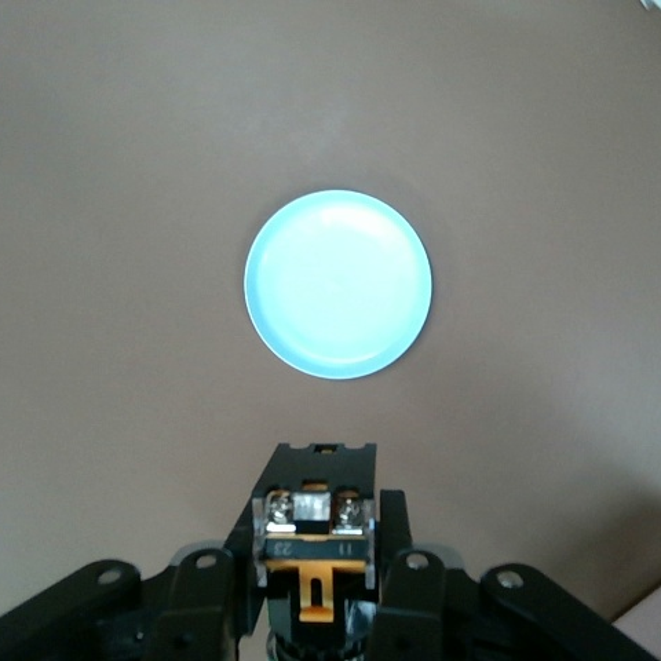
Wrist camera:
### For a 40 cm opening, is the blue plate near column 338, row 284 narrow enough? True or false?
True

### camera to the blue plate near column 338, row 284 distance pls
54.2 cm

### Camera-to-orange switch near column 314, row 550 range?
11.8 cm

